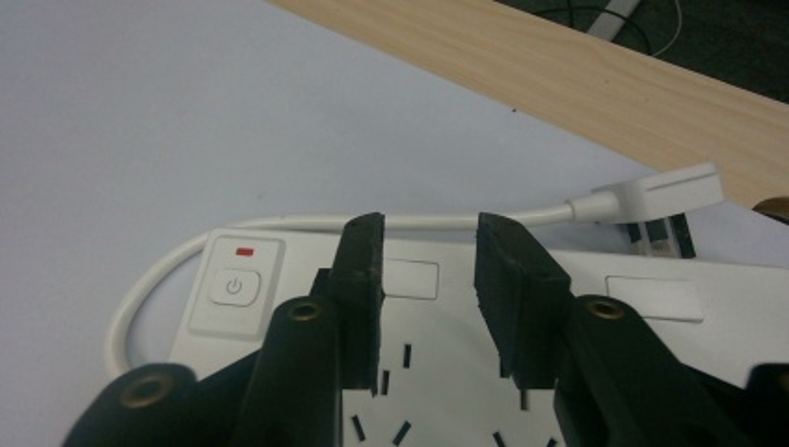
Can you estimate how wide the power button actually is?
1.2 centimetres
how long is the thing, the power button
1.8 centimetres
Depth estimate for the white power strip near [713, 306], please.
13.3 centimetres
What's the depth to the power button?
14.7 centimetres
